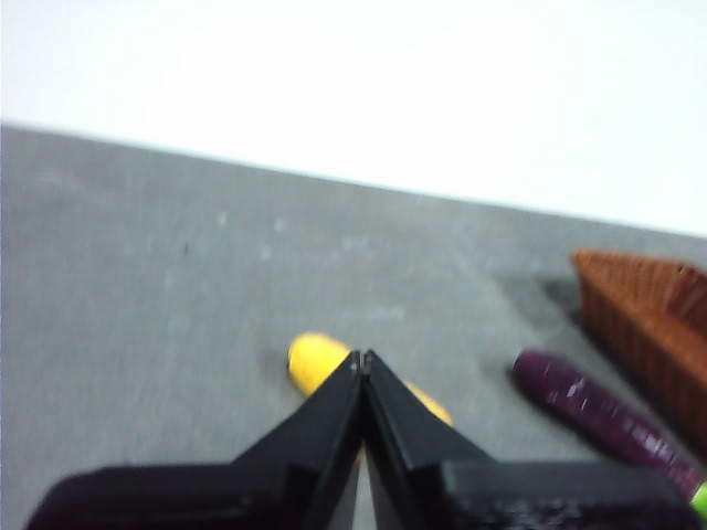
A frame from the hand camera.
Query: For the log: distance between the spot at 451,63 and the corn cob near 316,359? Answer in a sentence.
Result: The distance separating the spot at 451,63 and the corn cob near 316,359 is roughly 53.8 cm.
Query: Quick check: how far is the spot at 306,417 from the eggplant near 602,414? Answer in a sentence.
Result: The estimated distance from the eggplant near 602,414 to the spot at 306,417 is 33.9 cm.
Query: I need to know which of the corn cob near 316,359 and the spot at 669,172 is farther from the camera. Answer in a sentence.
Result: As for the corn cob near 316,359 and the spot at 669,172, the farther away is the spot at 669,172.
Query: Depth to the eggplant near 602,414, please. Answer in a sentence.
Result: The eggplant near 602,414 is at a depth of 36.6 cm.
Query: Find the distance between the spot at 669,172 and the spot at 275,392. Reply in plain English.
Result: Straight-line distance, the spot at 669,172 to the spot at 275,392: 84.0 cm.
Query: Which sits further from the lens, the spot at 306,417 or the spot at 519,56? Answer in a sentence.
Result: As for the spot at 519,56 and the spot at 306,417, the farther away is the spot at 519,56.
